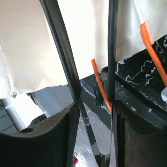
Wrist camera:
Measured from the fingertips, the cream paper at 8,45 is 4.0 inches away.
